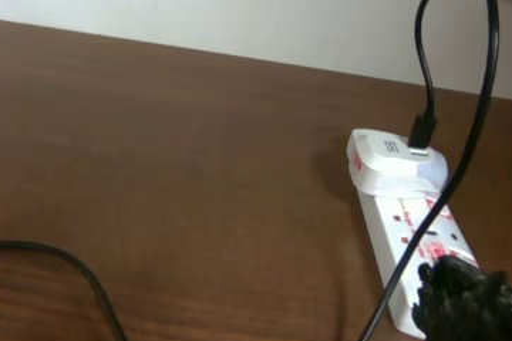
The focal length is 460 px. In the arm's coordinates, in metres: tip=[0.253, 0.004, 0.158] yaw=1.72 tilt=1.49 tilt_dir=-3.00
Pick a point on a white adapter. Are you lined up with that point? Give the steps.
White adapter: pixel (400, 175)
Spot straight below the gripper: below the image
Error right in the image ≈ 0.158 m
Error up in the image ≈ 0.214 m
Image right, in the arm's axes = (cos(yaw), sin(yaw)) = (cos(1.72), sin(1.72)) = (-0.149, 0.989)
Image up, in the arm's axes = (-sin(yaw), cos(yaw)) = (-0.989, -0.149)
Move = error right * image right + error up * image up = 0.158 * (-0.149, 0.989) + 0.214 * (-0.989, -0.149) = (-0.235, 0.124) m
Goal = tip + move = (0.253, 0.004) + (-0.235, 0.124) = (0.018, 0.128) m
Length of the move = sqrt((-0.235)^2 + 0.124^2) = 0.266 m
Lined up (within 0.02 m)? 0.266 >= 0.02, so no
